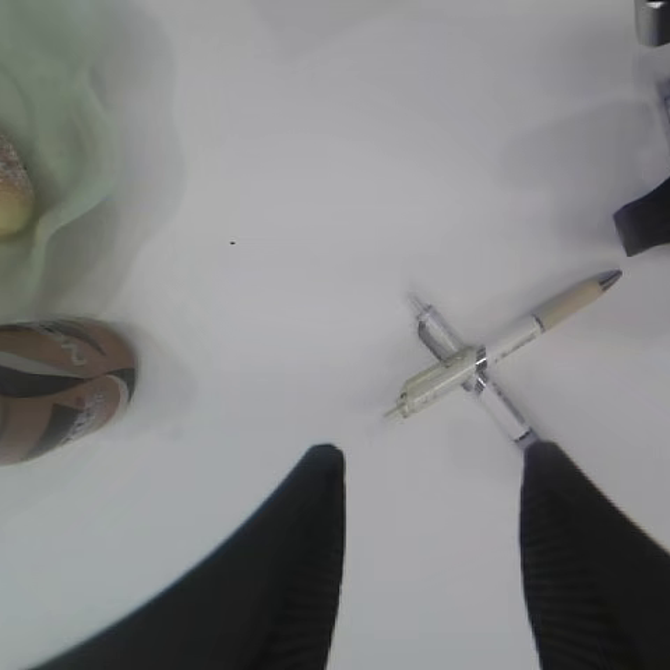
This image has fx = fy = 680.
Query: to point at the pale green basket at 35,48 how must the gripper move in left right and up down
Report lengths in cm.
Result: Left by 19.4 cm, up by 7.2 cm.
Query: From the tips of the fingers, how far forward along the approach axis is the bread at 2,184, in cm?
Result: 20.9 cm.
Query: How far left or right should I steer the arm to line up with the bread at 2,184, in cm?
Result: Left by 19.1 cm.
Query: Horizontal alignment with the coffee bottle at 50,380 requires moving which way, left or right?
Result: Left.
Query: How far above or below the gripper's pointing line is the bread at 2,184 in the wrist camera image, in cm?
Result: Up by 1.4 cm.
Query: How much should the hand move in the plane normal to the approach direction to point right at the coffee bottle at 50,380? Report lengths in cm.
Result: Left by 14.8 cm, down by 4.9 cm.
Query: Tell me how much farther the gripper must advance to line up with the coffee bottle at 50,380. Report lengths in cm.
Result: 14.1 cm.
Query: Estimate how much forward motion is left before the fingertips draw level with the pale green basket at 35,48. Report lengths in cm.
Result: 26.5 cm.
